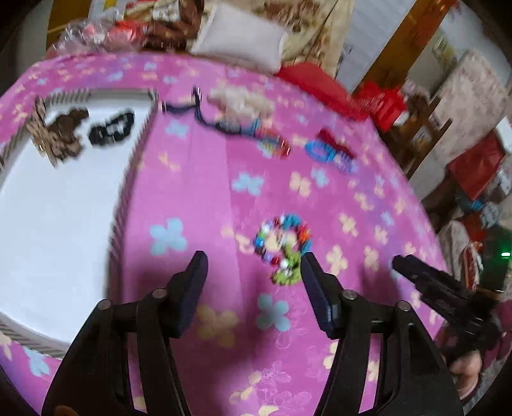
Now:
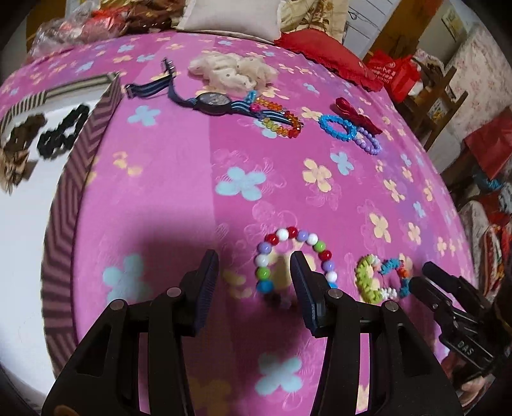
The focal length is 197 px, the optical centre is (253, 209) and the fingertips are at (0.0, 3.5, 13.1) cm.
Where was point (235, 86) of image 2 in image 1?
[244, 116]
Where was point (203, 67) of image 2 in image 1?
[221, 99]
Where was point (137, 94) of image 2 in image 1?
[170, 111]
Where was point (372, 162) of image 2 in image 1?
[345, 179]
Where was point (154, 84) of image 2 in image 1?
[186, 106]
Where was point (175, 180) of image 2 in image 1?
[204, 177]
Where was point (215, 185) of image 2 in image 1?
[230, 182]
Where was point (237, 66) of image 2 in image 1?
[246, 100]
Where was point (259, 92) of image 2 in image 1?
[261, 121]
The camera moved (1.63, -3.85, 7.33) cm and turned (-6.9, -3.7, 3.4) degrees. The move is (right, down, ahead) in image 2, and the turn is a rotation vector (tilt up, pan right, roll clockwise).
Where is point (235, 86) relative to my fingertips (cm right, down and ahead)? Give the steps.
Match in image 1: (244, 116)
Lens distortion: too large to triangulate
Estimated depth ≈ 22.3 cm
Right of the camera ≈ -2.3 cm
Down from the camera ≈ -16.1 cm
Offset = (right, down, depth) − fingertips = (-2.3, -16.1, 22.3) − (0.0, 3.5, 13.1) = (-2.3, -19.6, 9.2) cm
Is that point where the fingertips would close? no
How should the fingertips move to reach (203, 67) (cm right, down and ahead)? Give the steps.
Match in image 1: (221, 99)
Lens distortion: too large to triangulate
Estimated depth ≈ 20.8 cm
Right of the camera ≈ -6.6 cm
Down from the camera ≈ -18.9 cm
Offset = (right, down, depth) − fingertips = (-6.6, -18.9, 20.8) − (0.0, 3.5, 13.1) = (-6.6, -22.4, 7.7) cm
Is that point where the fingertips would close? no
